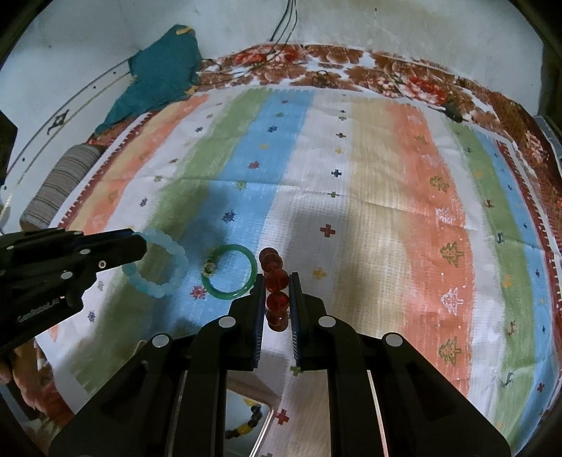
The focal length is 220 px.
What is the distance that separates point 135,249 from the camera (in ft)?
0.393

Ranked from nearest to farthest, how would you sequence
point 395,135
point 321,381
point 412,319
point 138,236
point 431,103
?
point 138,236 < point 321,381 < point 412,319 < point 395,135 < point 431,103

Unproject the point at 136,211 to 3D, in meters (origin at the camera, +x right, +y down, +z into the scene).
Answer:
(-0.266, -0.034, 0.337)

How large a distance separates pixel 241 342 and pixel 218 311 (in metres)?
0.185

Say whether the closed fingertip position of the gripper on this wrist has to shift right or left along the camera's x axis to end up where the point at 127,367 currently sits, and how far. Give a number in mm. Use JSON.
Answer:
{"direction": "left", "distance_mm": 52}

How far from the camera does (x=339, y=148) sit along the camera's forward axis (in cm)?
36.3

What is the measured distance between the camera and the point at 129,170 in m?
0.419

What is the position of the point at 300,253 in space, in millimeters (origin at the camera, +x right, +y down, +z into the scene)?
(25, 29, 263)

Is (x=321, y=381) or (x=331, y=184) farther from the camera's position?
(x=331, y=184)

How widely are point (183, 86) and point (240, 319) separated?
0.867 metres

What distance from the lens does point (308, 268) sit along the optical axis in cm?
25.3

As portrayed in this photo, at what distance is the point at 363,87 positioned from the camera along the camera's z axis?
1.674 ft

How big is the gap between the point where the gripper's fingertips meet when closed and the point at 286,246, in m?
0.143

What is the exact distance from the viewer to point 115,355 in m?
0.195

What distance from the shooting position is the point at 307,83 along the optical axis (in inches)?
21.70

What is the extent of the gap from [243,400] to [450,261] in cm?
31.1

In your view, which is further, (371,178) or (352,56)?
(352,56)

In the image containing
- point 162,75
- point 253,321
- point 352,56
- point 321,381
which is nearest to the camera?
point 253,321

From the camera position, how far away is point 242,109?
48.5 centimetres

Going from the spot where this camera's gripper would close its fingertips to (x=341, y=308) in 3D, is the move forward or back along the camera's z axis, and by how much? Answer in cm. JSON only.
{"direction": "forward", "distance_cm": 9.4}

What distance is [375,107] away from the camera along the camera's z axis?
44.6 centimetres

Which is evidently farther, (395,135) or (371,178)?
(395,135)

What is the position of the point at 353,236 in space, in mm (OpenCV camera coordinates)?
(93, 8, 267)

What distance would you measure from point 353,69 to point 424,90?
250 millimetres

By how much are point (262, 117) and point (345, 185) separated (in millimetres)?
274

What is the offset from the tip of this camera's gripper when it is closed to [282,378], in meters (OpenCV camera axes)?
(0.001, 0.119, 0.059)

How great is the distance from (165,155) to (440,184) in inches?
22.15
